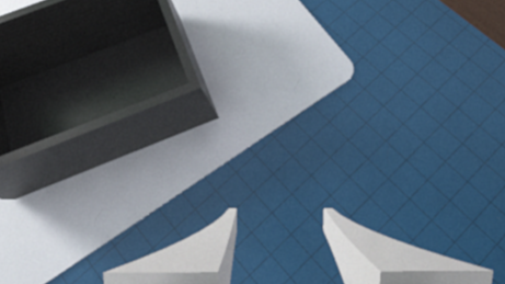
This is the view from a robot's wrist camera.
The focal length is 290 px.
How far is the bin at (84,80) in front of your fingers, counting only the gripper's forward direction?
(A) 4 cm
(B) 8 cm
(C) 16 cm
C
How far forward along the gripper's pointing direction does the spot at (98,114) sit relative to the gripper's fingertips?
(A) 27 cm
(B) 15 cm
B
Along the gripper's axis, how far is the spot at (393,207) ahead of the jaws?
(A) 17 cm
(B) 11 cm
B
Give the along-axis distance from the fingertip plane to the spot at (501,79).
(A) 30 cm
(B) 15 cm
B
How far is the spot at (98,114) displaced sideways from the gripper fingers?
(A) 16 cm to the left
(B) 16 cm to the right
A
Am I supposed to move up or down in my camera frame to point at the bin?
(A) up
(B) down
A
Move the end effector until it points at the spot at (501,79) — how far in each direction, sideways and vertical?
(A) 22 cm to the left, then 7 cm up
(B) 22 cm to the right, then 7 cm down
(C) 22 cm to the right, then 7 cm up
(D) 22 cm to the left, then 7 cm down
C
